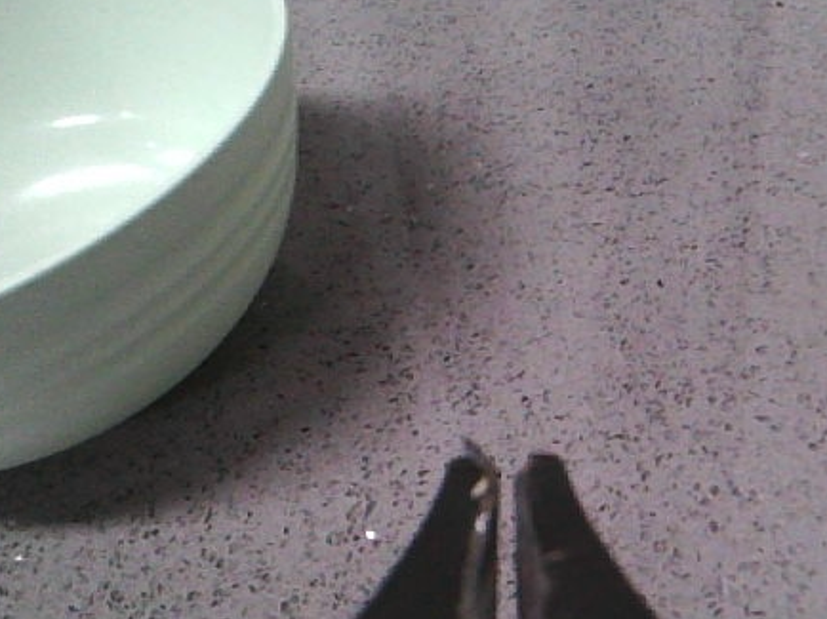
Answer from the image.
### What's the approach-axis offset to the green bowl at (63,174) from the fingertips? Measure in metres. Digits only.
0.234

### Determine if the green bowl at (63,174) is positioned left of the end effector. Yes or no?
Yes

